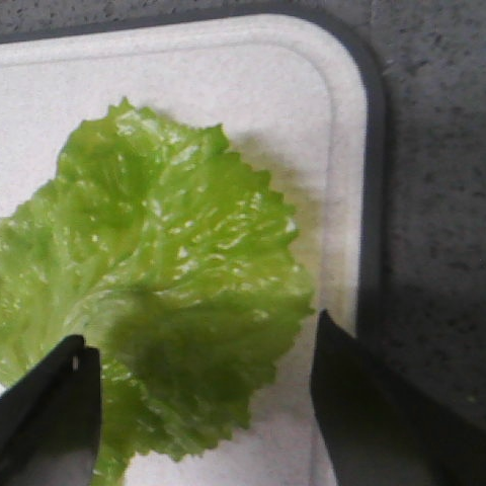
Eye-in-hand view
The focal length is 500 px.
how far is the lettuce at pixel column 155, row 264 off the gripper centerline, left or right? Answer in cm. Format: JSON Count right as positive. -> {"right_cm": -1.4}
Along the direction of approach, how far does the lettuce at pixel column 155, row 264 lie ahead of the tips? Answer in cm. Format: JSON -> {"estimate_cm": 3.1}
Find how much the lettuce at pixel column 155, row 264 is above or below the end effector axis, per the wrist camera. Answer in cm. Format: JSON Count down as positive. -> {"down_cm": -1.2}
